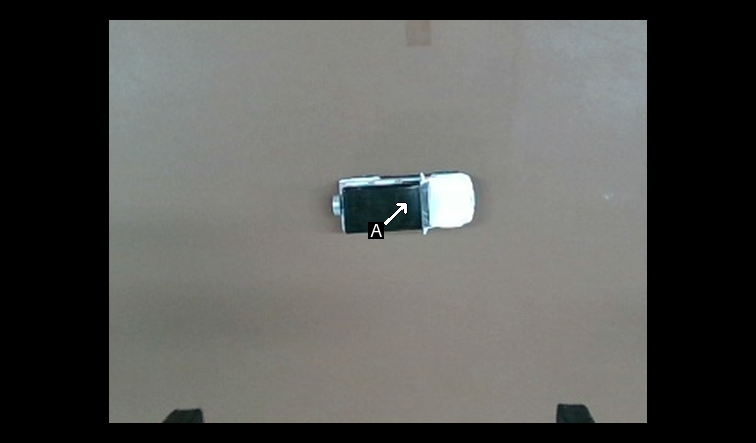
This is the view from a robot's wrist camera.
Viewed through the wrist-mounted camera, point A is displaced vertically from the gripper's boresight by 0.020m up.
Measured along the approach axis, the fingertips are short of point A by 0.374m.
